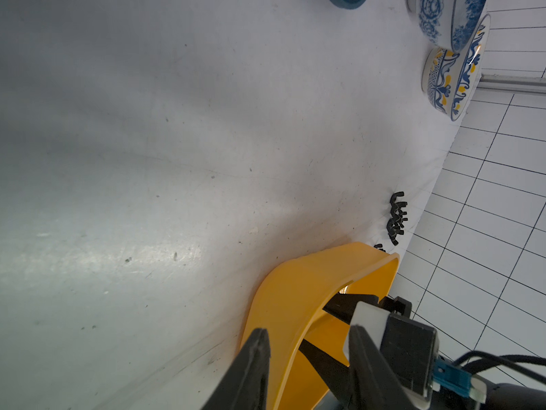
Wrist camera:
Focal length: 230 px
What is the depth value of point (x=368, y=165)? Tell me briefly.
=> Looking through the camera, point (x=368, y=165) is about 29.9 cm away.
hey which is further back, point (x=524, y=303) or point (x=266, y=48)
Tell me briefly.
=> Between point (x=524, y=303) and point (x=266, y=48), the greater distance from the camera belongs to point (x=524, y=303).
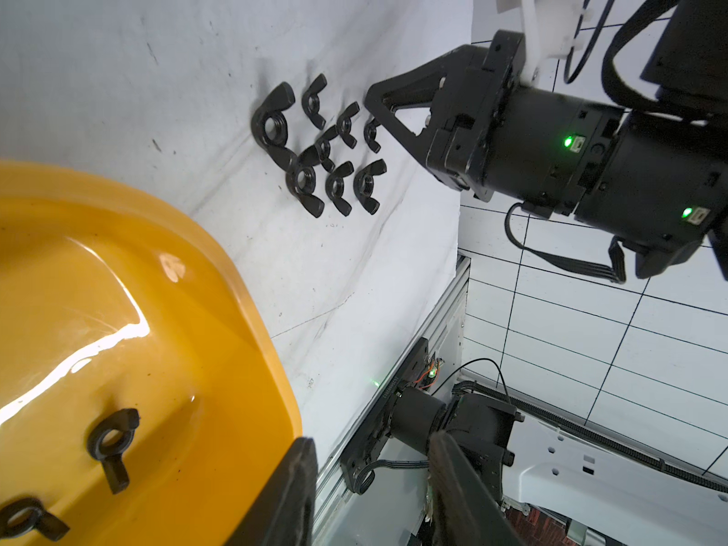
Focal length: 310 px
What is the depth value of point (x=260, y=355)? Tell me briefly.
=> Looking through the camera, point (x=260, y=355) is about 10.5 cm away.
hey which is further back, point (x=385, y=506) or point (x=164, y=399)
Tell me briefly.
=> Between point (x=385, y=506) and point (x=164, y=399), the greater distance from the camera belongs to point (x=385, y=506).
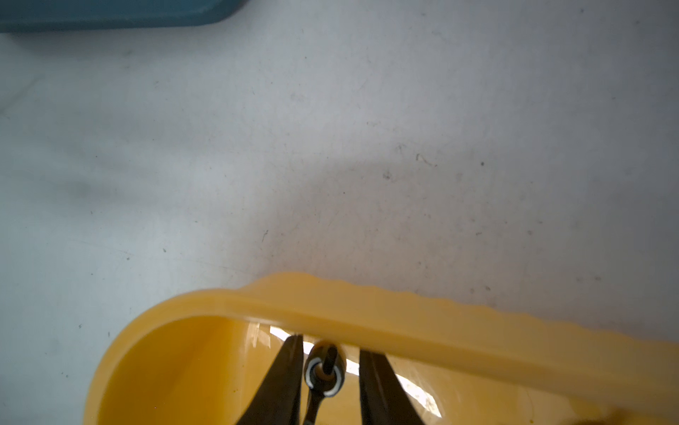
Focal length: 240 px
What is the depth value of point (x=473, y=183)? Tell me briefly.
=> Looking through the camera, point (x=473, y=183) is about 10.8 cm away.
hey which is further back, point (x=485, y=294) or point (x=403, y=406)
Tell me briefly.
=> Between point (x=485, y=294) and point (x=403, y=406), the greater distance from the camera belongs to point (x=485, y=294).
